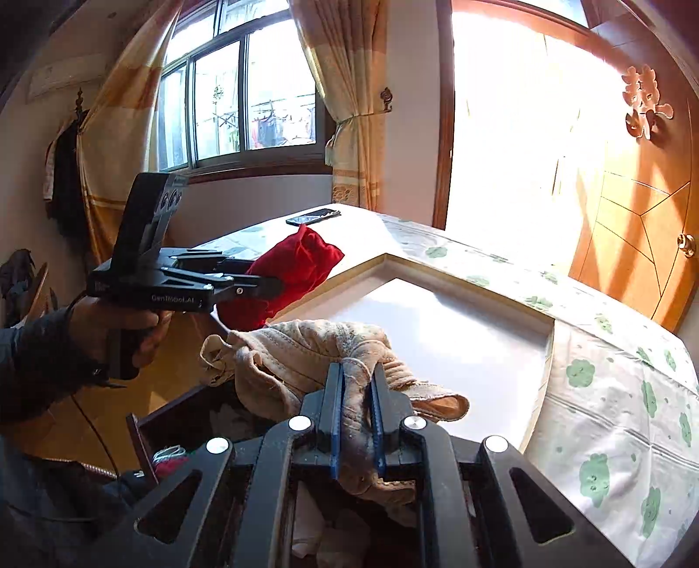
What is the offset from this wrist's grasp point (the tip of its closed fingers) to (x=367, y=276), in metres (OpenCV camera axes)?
(0.019, -0.073, 0.248)

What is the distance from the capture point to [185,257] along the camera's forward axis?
0.213 meters

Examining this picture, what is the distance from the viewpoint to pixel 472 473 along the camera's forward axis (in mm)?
61

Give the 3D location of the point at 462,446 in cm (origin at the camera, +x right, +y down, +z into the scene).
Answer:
(3.3, 4.3, 6.8)

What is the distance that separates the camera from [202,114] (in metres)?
1.348

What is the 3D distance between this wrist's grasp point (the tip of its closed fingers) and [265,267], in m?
0.139

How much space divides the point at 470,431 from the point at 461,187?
1.219 m

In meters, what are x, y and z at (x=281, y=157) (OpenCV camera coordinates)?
(-0.386, -0.777, 1.265)

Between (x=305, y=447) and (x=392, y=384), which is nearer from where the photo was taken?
(x=305, y=447)

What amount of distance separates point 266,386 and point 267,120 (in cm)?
167.4

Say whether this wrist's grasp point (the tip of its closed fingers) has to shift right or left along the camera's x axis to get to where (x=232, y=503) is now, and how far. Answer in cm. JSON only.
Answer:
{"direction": "left", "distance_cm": 3.4}

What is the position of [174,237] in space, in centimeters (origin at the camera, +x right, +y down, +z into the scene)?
(-143.9, -52.1, 178.3)

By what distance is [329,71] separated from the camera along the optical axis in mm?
850

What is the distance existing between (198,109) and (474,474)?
2240 millimetres

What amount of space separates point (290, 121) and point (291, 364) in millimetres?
1560

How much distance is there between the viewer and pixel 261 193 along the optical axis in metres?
1.353

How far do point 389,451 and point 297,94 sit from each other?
1627 millimetres

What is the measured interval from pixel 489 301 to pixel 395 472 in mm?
303

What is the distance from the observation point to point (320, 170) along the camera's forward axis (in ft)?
3.870

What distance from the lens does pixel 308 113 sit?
1181mm

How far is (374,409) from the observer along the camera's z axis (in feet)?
0.286

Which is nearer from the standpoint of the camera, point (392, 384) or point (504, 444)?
point (504, 444)

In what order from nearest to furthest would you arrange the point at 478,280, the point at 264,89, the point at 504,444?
the point at 504,444, the point at 478,280, the point at 264,89

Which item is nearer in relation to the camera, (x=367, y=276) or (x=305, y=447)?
(x=305, y=447)

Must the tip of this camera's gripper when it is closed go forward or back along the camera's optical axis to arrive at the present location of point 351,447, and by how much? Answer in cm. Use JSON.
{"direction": "back", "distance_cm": 4.4}

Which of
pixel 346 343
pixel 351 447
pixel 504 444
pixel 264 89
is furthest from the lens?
pixel 264 89

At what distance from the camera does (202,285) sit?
6.65 inches
